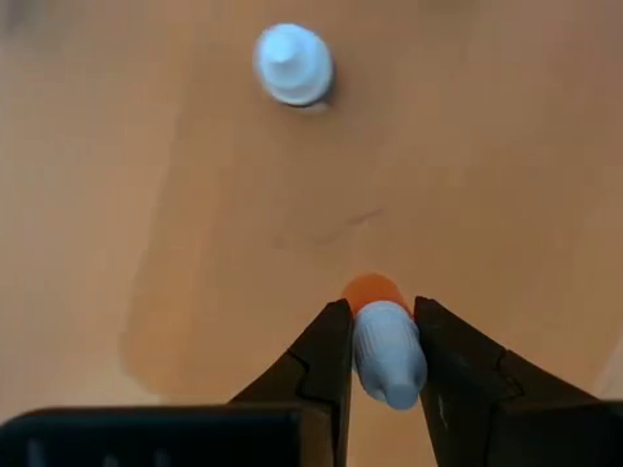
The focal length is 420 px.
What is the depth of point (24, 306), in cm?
15.8
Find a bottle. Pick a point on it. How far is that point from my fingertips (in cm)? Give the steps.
Where the fingertips would meet: at (377, 311), depth ≈ 11.0 cm
Bottle: at (292, 59), depth ≈ 9.9 cm
Forward = object depth − fingertip depth = 9.9 − 11.0 = -1.1 cm
Right of the fingertips ≈ -2.1 cm
Down from the fingertips ≈ -6.1 cm
Straight-line distance = √(forward² + right² + down²) = √((-1.1)² + (-2.1)² + (-6.1)²) = 6.5 cm
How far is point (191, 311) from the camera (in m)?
0.154
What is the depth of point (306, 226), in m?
0.145
